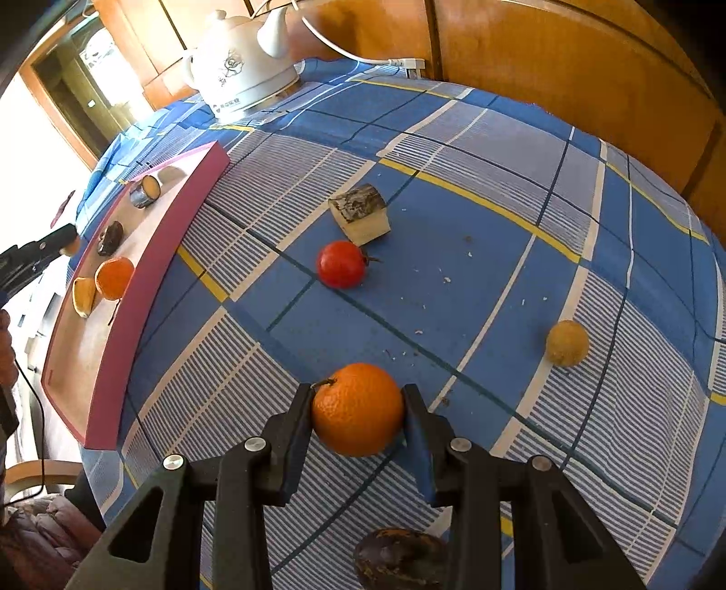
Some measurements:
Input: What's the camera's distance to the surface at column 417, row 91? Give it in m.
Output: 0.244 metres
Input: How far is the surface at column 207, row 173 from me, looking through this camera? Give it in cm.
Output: 21.1 centimetres
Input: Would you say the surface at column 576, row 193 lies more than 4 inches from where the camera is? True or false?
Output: true
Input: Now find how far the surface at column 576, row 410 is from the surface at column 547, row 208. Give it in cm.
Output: 13.4 centimetres
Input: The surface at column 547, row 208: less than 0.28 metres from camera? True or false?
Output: true
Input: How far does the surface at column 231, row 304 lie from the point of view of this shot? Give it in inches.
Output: 6.4 inches
